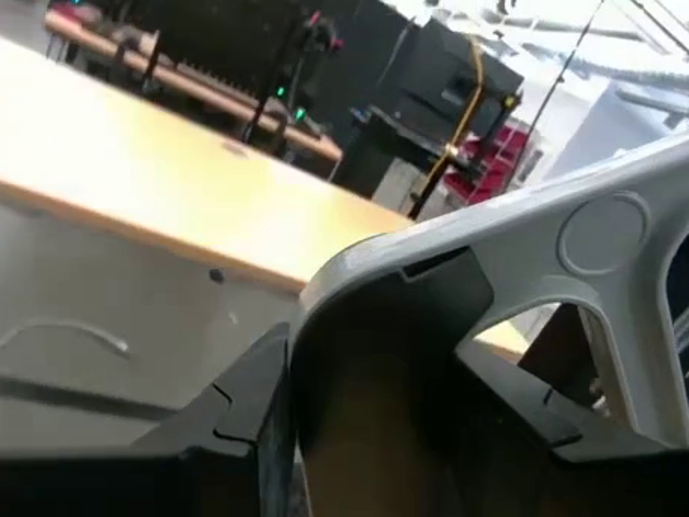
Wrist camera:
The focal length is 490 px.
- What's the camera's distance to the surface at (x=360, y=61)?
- 2219 millimetres
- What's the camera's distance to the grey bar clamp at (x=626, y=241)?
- 89 millimetres
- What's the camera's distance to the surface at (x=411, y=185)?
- 2448 millimetres
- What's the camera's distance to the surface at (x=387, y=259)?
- 84 millimetres
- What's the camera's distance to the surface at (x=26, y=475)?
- 34 millimetres
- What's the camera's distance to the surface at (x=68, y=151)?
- 740 millimetres
